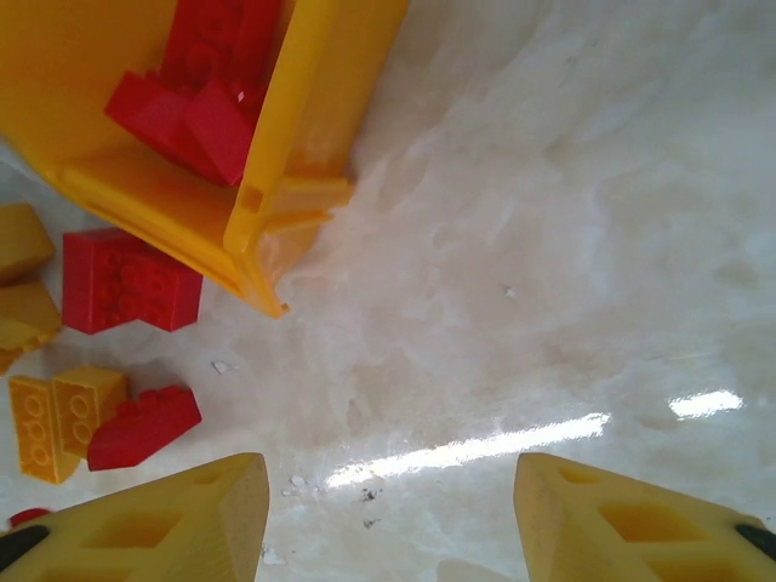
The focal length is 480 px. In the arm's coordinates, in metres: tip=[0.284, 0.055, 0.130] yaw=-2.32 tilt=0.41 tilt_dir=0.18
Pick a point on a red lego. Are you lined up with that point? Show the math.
Red lego: pixel (149, 423)
Spot straight below the gripper: (481, 324)
Error right in the image: about -0.153 m
Error up in the image: about -0.055 m
Image right, in the arm's axes = (cos(yaw), sin(yaw)) = (cos(-2.32), sin(-2.32)) = (-0.681, -0.732)
Image up, in the arm's axes = (-sin(yaw), cos(yaw)) = (0.732, -0.681)
Move = error right * image right + error up * image up = -0.153 * (-0.681, -0.732) + (-0.055) * (0.732, -0.681) = (0.064, 0.149) m
Target = tip + move = (0.284, 0.055) + (0.064, 0.149) = (0.348, 0.204) m
Distance to move = sqrt(0.064^2 + 0.149^2) = 0.162 m
Lined up (within 0.02 m)? 0.162 >= 0.02, so no
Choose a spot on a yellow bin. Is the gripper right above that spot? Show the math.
Yellow bin: pixel (68, 51)
Spot straight below the gripper: (481, 324)
Error right in the image: about -0.148 m
Error up in the image: about 0.107 m
Image right, in the arm's axes = (cos(yaw), sin(yaw)) = (cos(-2.32), sin(-2.32)) = (-0.681, -0.732)
Image up, in the arm's axes = (-sin(yaw), cos(yaw)) = (0.732, -0.681)
Move = error right * image right + error up * image up = -0.148 * (-0.681, -0.732) + 0.107 * (0.732, -0.681) = (0.179, 0.035) m
Target = tip + move = (0.284, 0.055) + (0.179, 0.035) = (0.463, 0.090) m
Distance to move = sqrt(0.179^2 + 0.035^2) = 0.182 m
Lined up (within 0.02 m)? 0.182 >= 0.02, so no
